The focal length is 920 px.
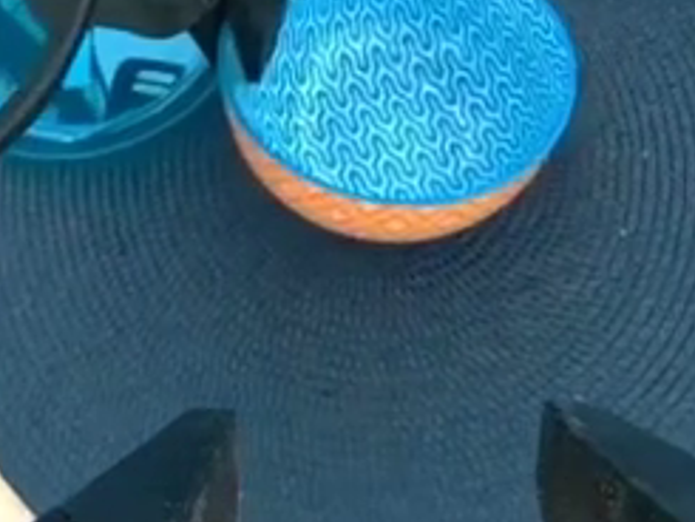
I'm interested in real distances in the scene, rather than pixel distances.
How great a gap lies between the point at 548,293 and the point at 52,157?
20.1 centimetres

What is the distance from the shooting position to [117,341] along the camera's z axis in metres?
0.347

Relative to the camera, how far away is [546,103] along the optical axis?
31.0 centimetres

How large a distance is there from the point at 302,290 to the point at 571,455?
10.12 inches

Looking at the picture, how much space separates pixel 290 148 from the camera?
11.98 inches

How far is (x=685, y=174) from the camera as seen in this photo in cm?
36.0

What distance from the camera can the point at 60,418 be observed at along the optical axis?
0.339 meters

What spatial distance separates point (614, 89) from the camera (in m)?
0.370

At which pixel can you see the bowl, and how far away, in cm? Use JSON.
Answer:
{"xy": [404, 97], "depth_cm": 31.0}

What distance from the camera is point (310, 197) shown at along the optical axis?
306 millimetres

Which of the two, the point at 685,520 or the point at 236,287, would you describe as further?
the point at 236,287

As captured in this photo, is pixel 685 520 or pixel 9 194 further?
pixel 9 194

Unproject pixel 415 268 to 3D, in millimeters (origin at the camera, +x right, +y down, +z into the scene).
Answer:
(25, 3, 352)

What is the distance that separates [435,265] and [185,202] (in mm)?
101

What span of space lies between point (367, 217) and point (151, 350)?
0.102 m

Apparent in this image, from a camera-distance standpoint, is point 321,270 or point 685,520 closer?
point 685,520

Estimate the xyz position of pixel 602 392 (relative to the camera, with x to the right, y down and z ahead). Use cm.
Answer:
(9.2, 4.8, 33.8)

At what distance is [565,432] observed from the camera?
99 mm
